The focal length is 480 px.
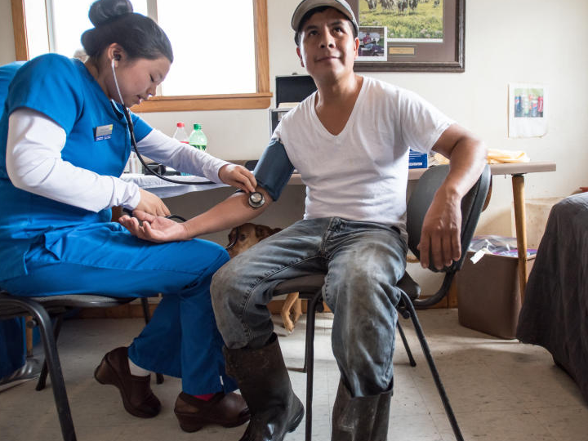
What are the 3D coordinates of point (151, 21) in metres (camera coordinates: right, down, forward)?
(-0.34, -0.48, 1.18)

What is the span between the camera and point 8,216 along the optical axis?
1.11m

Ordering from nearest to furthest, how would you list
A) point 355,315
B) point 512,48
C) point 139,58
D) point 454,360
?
point 355,315
point 139,58
point 454,360
point 512,48

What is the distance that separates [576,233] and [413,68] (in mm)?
1252

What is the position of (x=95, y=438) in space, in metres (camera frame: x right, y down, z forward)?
(-0.54, 0.59, 1.32)

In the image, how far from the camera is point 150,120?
2374mm

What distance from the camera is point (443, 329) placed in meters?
2.01

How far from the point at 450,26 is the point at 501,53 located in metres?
0.29

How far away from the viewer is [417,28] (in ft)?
7.37

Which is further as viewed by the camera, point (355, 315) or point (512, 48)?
point (512, 48)

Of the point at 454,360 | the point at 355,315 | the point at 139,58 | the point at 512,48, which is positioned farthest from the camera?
the point at 512,48

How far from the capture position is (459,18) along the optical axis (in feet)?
7.31

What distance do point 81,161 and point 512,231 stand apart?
1971 millimetres

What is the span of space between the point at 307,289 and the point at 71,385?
1.06m

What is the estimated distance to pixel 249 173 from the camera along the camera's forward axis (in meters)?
1.35

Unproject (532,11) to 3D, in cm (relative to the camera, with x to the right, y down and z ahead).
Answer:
(115, -101, 225)

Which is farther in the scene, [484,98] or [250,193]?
[484,98]

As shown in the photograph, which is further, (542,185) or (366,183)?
(542,185)

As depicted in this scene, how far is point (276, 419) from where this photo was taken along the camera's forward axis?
1.16 m

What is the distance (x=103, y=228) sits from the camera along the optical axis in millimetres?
1223

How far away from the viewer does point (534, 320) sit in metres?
1.50

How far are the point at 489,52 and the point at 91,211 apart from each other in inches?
77.3

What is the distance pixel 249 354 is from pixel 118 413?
2.00 feet
